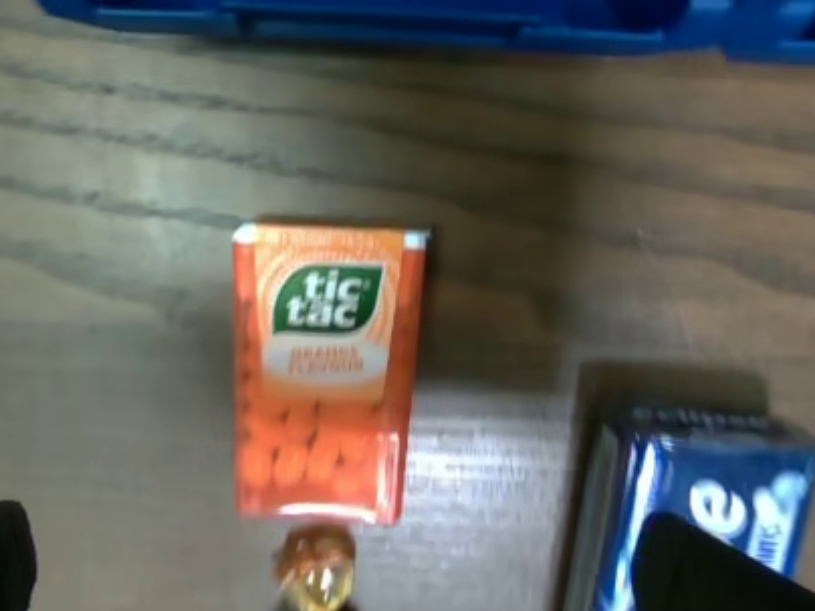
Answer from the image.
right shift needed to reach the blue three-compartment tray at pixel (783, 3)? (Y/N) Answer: Y
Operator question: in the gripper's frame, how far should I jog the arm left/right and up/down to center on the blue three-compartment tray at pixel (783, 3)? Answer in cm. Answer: You'd move 6.0 cm right and 7.3 cm up.
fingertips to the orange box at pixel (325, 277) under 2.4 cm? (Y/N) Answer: N
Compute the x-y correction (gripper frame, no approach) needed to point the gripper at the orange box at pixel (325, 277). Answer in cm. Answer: Shift 0.2 cm left and 2.3 cm up.
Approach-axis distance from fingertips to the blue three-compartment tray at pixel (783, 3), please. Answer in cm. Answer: Around 3.0 cm forward.
